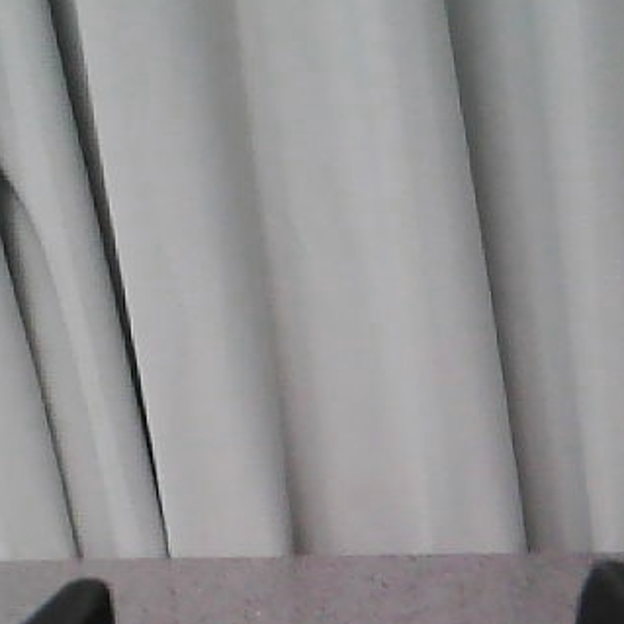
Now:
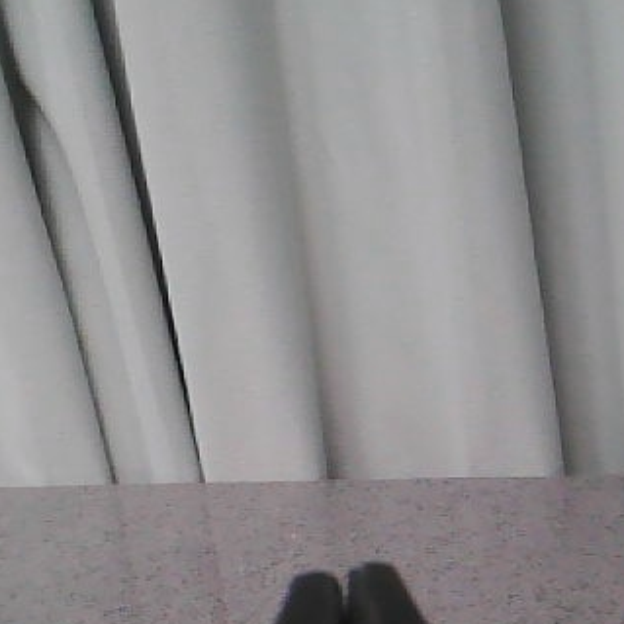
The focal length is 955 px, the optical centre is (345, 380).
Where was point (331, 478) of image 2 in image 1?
[297, 553]
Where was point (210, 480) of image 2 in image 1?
[176, 555]
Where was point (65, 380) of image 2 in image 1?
[32, 453]
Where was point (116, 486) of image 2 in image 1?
[81, 560]
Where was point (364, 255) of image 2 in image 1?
[332, 333]
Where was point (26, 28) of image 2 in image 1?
[4, 111]
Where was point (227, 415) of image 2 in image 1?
[195, 490]
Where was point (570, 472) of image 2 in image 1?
[532, 549]
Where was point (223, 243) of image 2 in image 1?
[194, 320]
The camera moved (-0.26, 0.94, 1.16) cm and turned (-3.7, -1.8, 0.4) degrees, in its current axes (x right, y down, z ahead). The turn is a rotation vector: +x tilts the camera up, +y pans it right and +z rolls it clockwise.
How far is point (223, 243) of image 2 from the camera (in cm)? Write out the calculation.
Match in image 1: (194, 320)
Lens distortion: small
With the camera's turn undone = (194, 320) rotated by (3.7, 1.8, -0.4) degrees = (223, 259)
Parallax in y = 259 - 243 = 16 px
Pixels from centre = 259 - 380 = -121 px
Depth = (focal length · move down - pixels from centre · move ahead) / parallax = (955 · 0.94 - (-121) · 1.16) / 16 = (897.7 - (-140.36)) / 16 = 1038.06 / 16 = 64.9 cm
